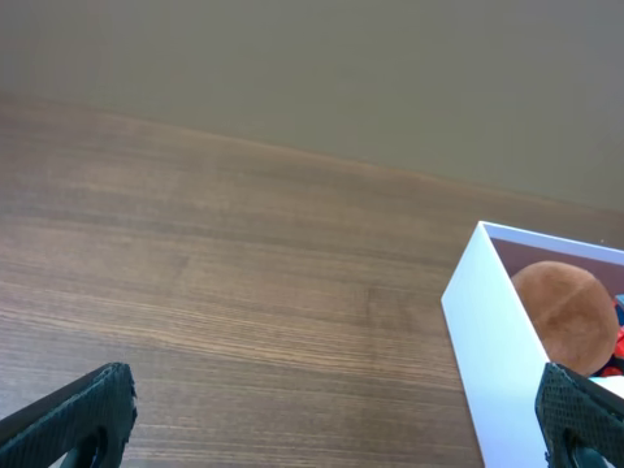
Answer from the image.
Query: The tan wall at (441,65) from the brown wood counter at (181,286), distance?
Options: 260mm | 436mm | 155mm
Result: 436mm
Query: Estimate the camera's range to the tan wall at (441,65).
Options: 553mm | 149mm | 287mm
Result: 553mm
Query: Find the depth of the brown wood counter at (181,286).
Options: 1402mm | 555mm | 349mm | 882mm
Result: 349mm
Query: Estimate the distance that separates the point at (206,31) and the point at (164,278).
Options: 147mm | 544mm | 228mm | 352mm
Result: 352mm
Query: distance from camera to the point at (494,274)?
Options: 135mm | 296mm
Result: 296mm
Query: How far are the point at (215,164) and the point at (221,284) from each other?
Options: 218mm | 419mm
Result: 218mm
